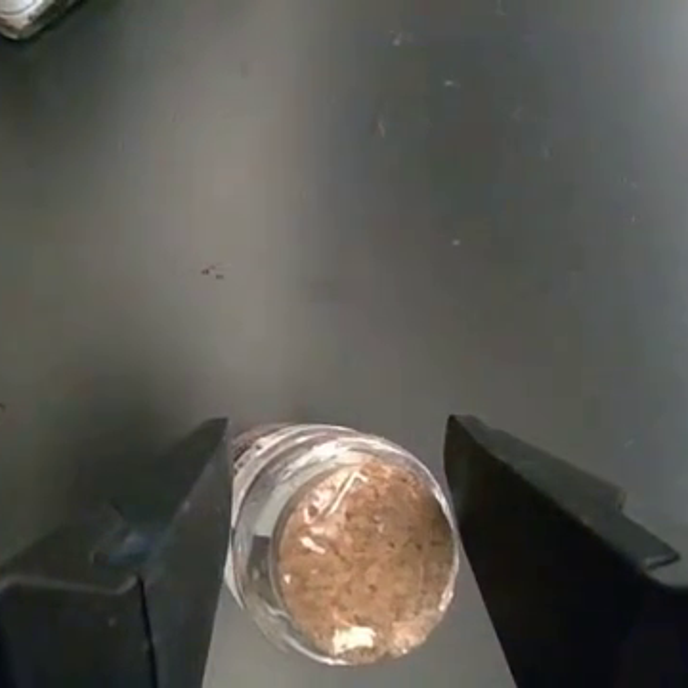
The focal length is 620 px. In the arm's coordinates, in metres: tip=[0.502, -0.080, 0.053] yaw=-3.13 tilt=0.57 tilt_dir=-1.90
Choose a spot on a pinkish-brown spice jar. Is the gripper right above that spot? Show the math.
Pinkish-brown spice jar: pixel (339, 555)
Going straight down, the gripper lands at: (335, 451)
Error right in the image ~ -0.002 m
Error up in the image ~ -0.017 m
Image right, in the arm's axes = (cos(yaw), sin(yaw)) = (cos(-3.13), sin(-3.13)) = (-1.000, -0.012)
Image up, in the arm's axes = (-sin(yaw), cos(yaw)) = (0.012, -1.000)
Move = error right * image right + error up * image up = -0.002 * (-1.000, -0.012) + (-0.017) * (0.012, -1.000) = (0.002, 0.017) m
Target = tip + move = (0.502, -0.080) + (0.002, 0.017) = (0.504, -0.063) m
Distance to move = sqrt(0.002**2 + 0.017**2) = 0.017 m
Lined up (within 0.02 m)? 0.017 < 0.02, so yes
